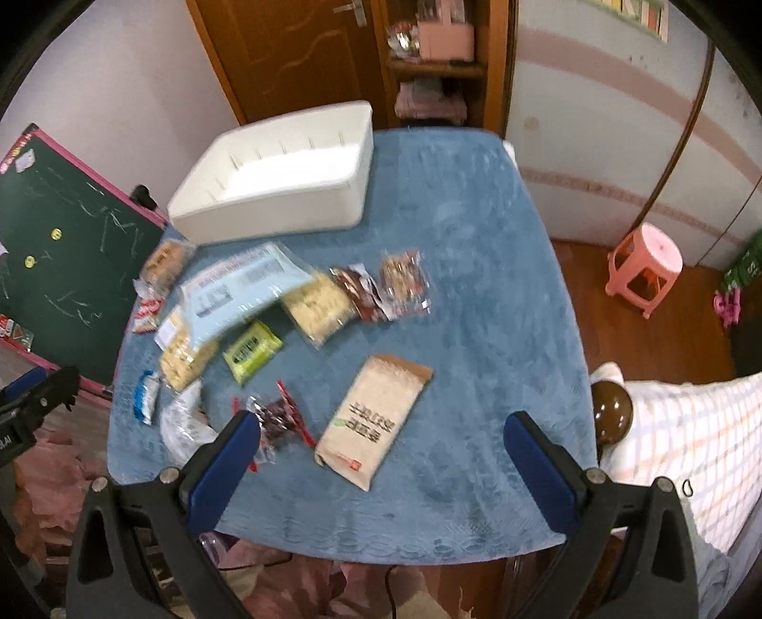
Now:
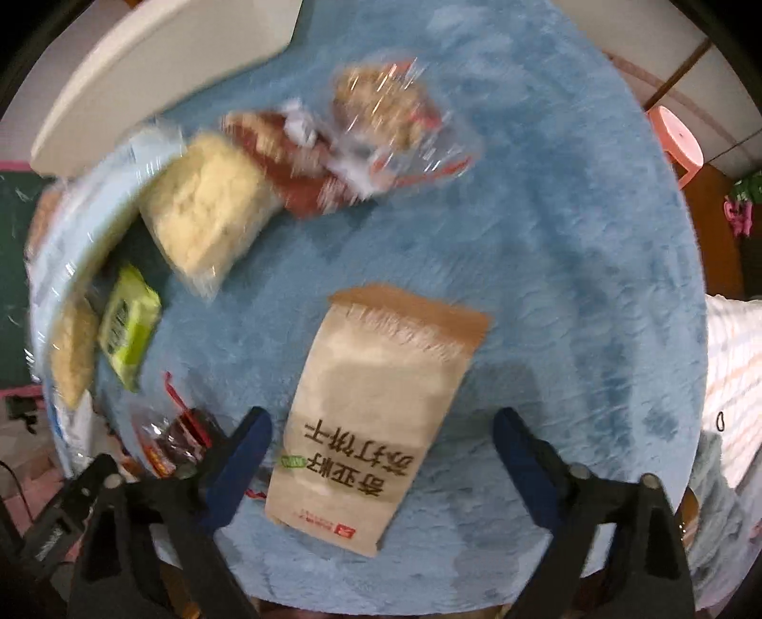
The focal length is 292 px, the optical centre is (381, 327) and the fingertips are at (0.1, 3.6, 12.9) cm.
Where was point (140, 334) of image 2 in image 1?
[261, 357]
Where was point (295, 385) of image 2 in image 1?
[347, 390]
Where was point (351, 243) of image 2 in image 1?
[380, 337]
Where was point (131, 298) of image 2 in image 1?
[261, 338]
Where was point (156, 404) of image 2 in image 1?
[258, 395]
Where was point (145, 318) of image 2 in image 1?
[267, 351]
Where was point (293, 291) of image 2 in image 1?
[352, 353]
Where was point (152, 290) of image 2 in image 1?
[276, 337]
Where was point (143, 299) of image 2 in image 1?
[270, 340]
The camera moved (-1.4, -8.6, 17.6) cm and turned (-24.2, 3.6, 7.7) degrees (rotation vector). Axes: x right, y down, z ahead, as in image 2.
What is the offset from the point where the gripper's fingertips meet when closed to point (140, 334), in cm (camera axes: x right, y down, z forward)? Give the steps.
Match in image 1: (261, 357)
Lens distortion: too large to triangulate
Estimated depth ≈ 13.7 cm
Right of the camera ≈ -15.2 cm
Down from the camera ≈ 0.4 cm
Offset = (right, down, depth) - fingertips = (-15.2, 0.4, 13.7) - (0.1, 3.6, 12.9) = (-15.3, -3.2, 0.8) cm
Between the fingers? no
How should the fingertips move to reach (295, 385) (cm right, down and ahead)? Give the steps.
Match in image 1: (347, 390)
Lens distortion: small
Corrected for the turn = (347, 390) rotated by (24.2, -3.6, -7.7) degrees = (329, 270)
Shift in y = 270 - 385 = -115 px
Pixels from centre = 270 - 327 = -57 px
Depth = (focal length * move down - pixels from centre * move ahead) / shift = (292 * (-8.6) - (-57) * 17.6) / (-115) = (-2511.2 - (-1003.2)) / (-115) = -1508 / (-115) = 13.1 cm
Right of the camera ≈ -4.0 cm
Down from the camera ≈ 2.7 cm
Offset = (right, down, depth) - fingertips = (-4.0, 2.7, 13.1) - (0.1, 3.6, 12.9) = (-4.1, -0.9, 0.2) cm
Between the fingers? maybe
